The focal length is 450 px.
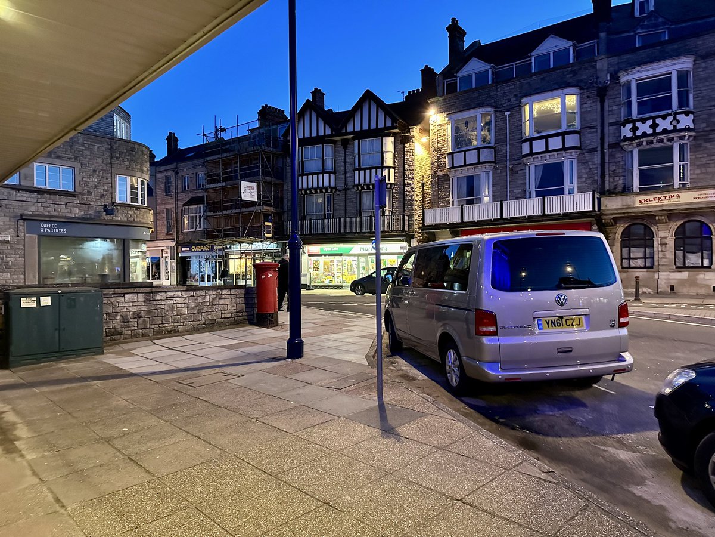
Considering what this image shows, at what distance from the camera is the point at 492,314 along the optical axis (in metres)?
4.96

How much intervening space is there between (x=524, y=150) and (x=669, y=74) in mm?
7212

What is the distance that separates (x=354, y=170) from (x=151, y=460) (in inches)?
1179

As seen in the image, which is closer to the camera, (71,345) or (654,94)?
(71,345)

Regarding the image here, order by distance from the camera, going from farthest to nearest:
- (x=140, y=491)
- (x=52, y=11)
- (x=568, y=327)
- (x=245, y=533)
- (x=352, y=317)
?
(x=352, y=317) > (x=568, y=327) > (x=52, y=11) > (x=140, y=491) > (x=245, y=533)

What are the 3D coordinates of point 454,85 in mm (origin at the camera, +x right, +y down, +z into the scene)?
(6382, -12003, 29281)

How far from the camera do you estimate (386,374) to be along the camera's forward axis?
682 centimetres

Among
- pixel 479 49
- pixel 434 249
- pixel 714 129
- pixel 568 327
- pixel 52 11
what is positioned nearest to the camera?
pixel 52 11

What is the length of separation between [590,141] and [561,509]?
24934 mm

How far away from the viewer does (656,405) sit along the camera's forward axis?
3588mm

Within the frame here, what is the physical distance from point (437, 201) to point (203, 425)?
2647cm

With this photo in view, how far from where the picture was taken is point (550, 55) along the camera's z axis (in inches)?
1013

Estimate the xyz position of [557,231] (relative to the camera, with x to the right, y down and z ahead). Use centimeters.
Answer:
(241, -45, 538)

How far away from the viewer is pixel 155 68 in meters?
5.07

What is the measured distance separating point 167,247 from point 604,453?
4245 cm

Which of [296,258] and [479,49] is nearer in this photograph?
[296,258]

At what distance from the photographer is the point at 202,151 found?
40.0 meters

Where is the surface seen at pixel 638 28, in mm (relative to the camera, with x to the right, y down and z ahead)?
(14977, -12786, 23828)

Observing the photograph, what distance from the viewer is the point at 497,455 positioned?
3.74 metres

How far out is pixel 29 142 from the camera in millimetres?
7688

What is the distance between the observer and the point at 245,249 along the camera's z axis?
35906 millimetres

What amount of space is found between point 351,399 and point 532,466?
2.30 metres

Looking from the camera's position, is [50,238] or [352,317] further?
[50,238]
